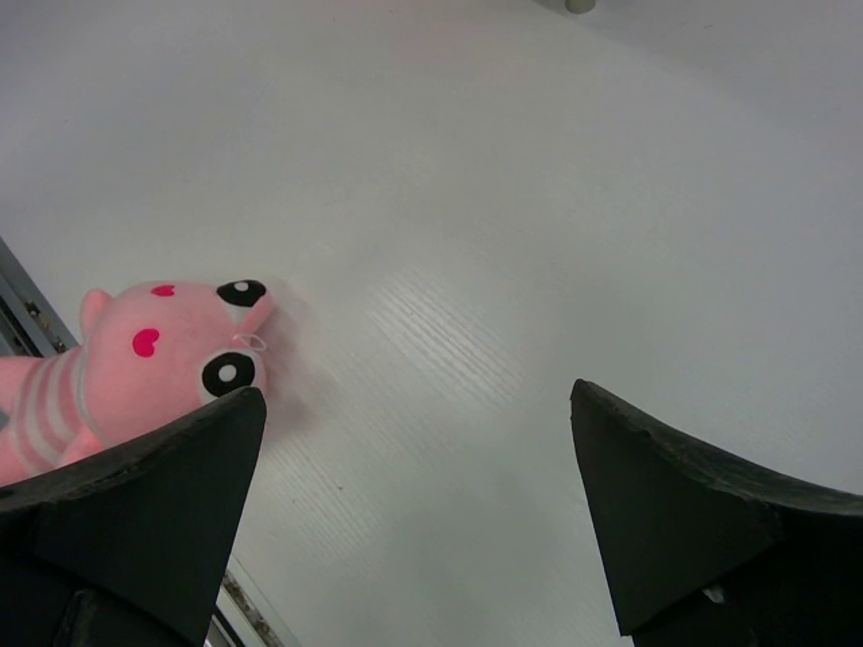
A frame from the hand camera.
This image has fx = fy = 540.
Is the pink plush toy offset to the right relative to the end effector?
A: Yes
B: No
B
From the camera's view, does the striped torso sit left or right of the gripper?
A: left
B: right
A
